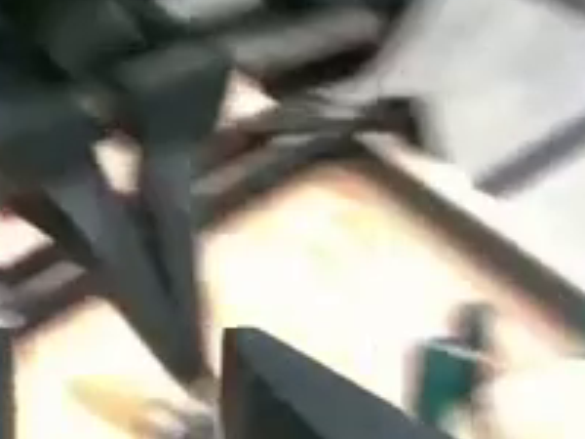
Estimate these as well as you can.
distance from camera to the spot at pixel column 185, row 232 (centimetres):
23
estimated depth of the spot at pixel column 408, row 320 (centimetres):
65
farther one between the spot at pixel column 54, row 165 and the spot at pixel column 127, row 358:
spot at pixel column 127, row 358
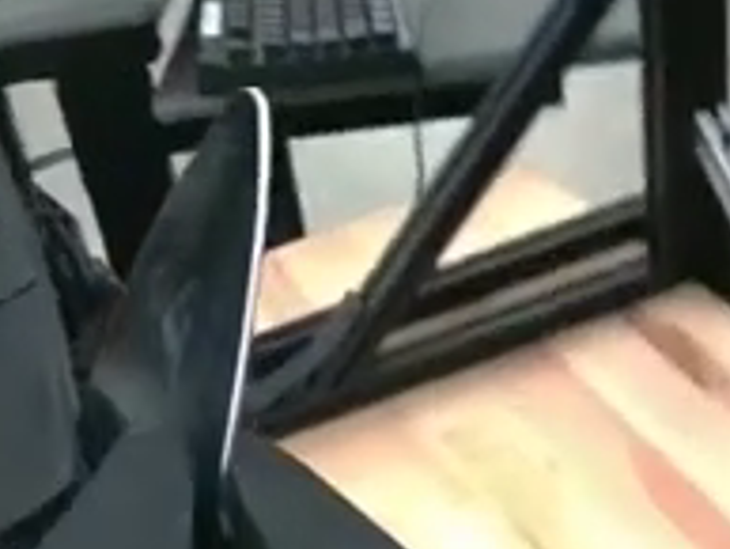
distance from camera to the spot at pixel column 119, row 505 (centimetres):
9
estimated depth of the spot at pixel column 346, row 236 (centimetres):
86
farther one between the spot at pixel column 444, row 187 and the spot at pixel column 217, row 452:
spot at pixel column 444, row 187
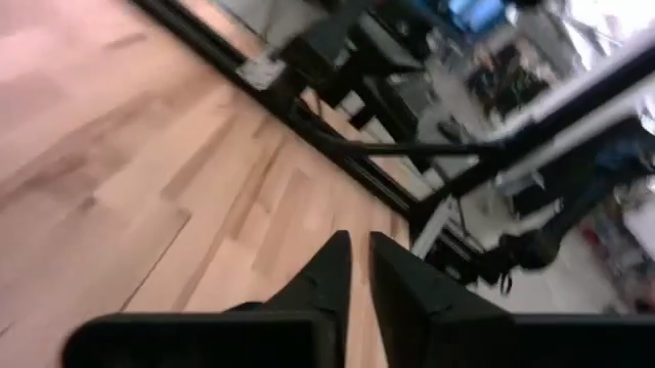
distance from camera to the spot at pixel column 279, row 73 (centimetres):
58
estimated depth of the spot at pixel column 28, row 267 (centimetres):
26
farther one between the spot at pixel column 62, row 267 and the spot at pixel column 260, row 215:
spot at pixel column 260, row 215
